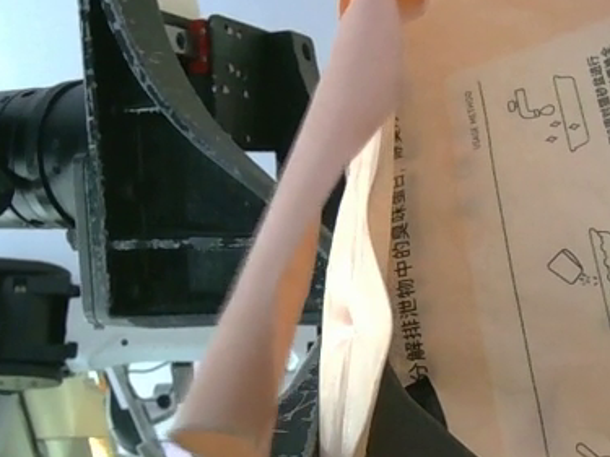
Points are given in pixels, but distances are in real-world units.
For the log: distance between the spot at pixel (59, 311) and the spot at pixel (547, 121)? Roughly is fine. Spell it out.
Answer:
Four hundred fifty-one millimetres
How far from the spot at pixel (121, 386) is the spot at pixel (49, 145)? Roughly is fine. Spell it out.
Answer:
Six hundred eighty-five millimetres
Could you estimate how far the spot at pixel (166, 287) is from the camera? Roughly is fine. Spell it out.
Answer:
Two hundred fifteen millimetres
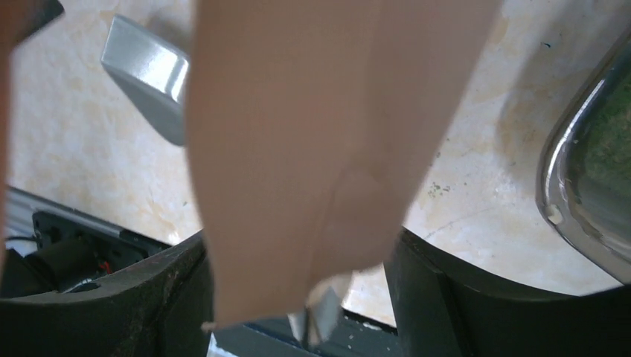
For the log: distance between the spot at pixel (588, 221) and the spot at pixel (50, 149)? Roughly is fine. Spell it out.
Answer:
Five hundred fifty-four millimetres
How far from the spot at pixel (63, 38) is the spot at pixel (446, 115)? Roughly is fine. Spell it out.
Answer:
Four hundred ten millimetres
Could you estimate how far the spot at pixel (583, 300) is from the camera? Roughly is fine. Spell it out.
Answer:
Forty-two millimetres
